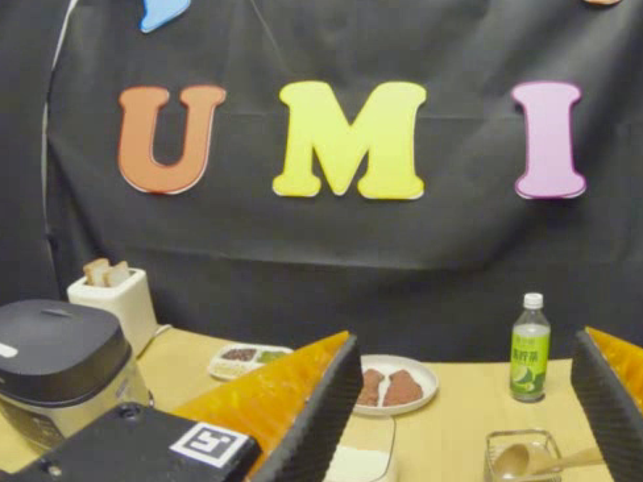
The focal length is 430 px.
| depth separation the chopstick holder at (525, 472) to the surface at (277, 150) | 25in |
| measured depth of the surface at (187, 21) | 38in |
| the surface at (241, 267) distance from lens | 41in |
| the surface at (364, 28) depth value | 36in |
